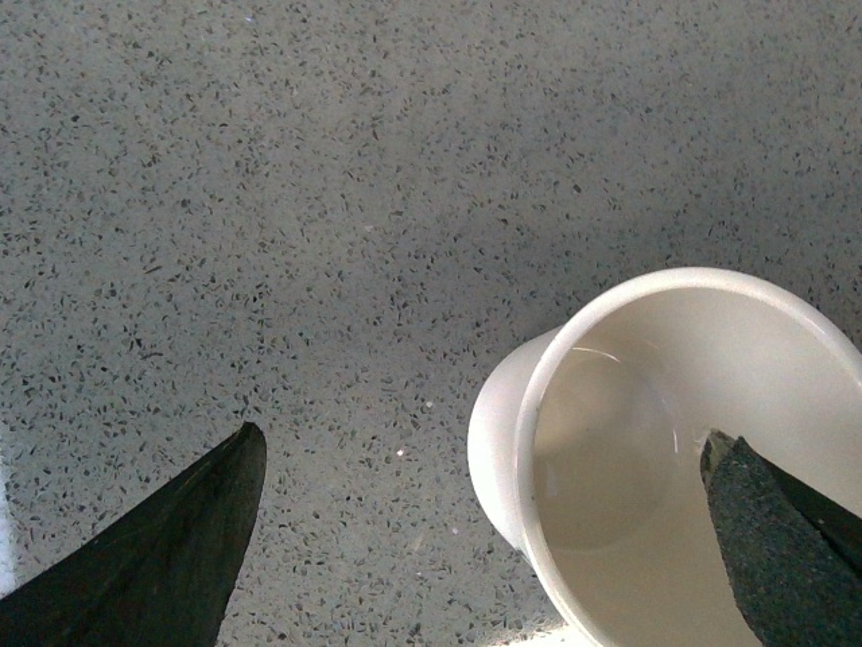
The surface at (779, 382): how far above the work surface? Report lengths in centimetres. 7.0 cm.
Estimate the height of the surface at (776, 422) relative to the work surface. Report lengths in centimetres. 6.2 cm.
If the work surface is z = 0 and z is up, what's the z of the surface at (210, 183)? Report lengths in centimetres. 0.0 cm.
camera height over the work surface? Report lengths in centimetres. 19.6 cm.
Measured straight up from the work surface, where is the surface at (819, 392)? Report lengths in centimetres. 8.1 cm.
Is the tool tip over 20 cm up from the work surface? No.
